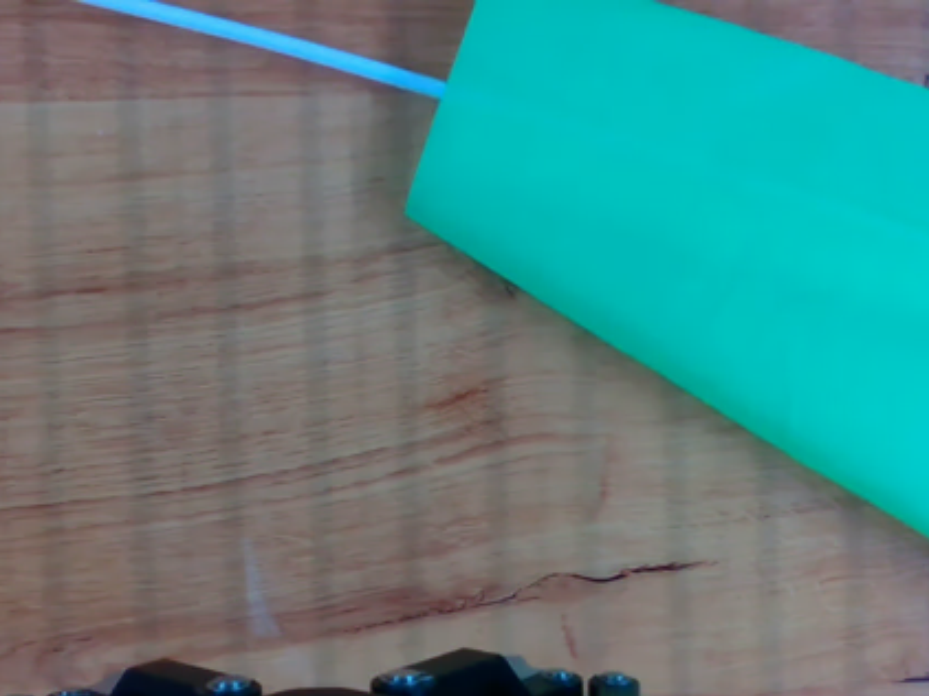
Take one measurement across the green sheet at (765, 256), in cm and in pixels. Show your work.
Real size ≈ 15.0 cm
Opposite edges: (689, 388), (873, 73)
Size in the image = √((873 − 689)² + (388 − 73)²) = 365 px
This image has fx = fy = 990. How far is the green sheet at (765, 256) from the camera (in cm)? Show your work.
Depth = focal length × real size / size in the image = 990 × 15.0 / 365 = 40.7 cm
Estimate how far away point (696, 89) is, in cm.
42.1
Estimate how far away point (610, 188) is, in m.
0.423
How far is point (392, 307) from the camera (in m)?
0.447
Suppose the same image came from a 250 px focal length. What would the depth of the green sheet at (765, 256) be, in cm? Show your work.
Depth = focal length × real size / size in the image = 250 × 15.0 / 365 = 10.3 cm
